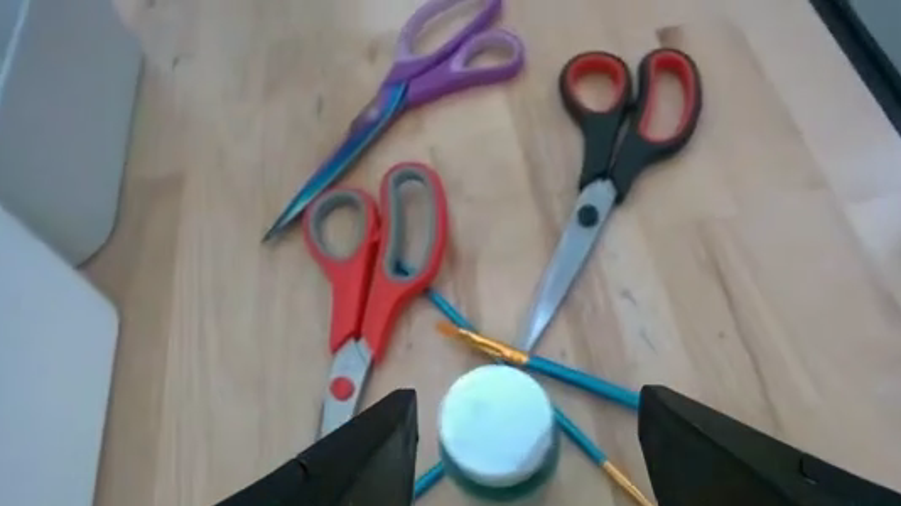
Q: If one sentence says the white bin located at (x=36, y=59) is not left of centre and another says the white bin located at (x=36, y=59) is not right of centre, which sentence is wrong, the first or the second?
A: The first.
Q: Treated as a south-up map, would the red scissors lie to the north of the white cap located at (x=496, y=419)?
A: No.
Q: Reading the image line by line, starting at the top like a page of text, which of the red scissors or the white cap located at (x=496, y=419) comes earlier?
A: The red scissors.
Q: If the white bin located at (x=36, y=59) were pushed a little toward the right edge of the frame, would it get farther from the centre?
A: No.
